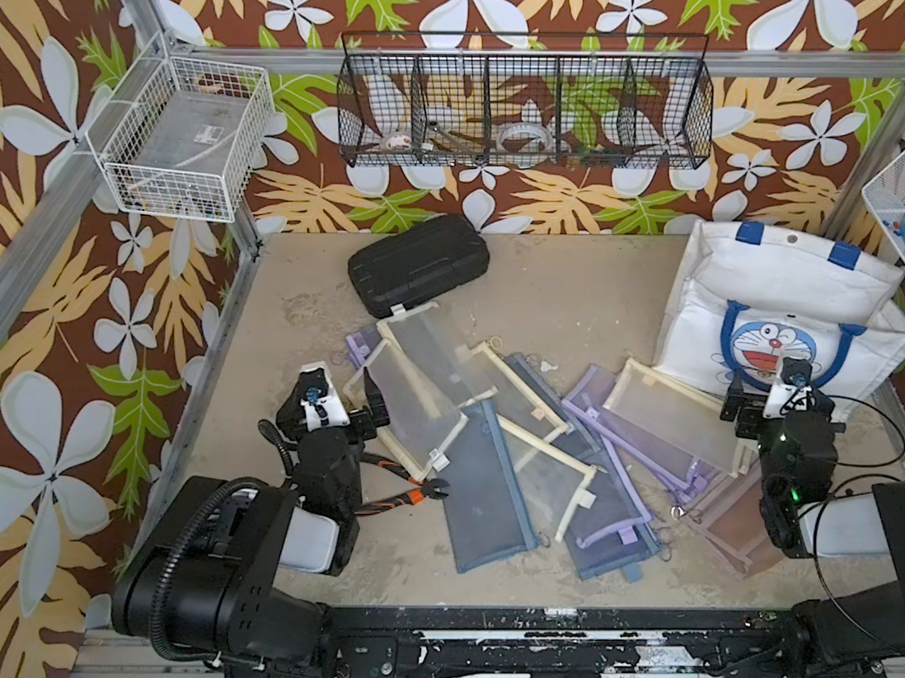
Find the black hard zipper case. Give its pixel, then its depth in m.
(449, 254), 1.128 m
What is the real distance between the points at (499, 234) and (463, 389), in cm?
39.5
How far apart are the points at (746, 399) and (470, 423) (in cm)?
39.9
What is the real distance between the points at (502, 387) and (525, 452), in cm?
12.7
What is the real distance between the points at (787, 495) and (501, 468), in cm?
38.2
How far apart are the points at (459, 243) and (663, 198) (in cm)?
41.8
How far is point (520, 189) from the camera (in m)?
1.176
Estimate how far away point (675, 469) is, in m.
0.910
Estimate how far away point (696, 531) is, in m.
0.856
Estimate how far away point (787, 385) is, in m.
0.779
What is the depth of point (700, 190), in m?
1.184
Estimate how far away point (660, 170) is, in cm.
113.8
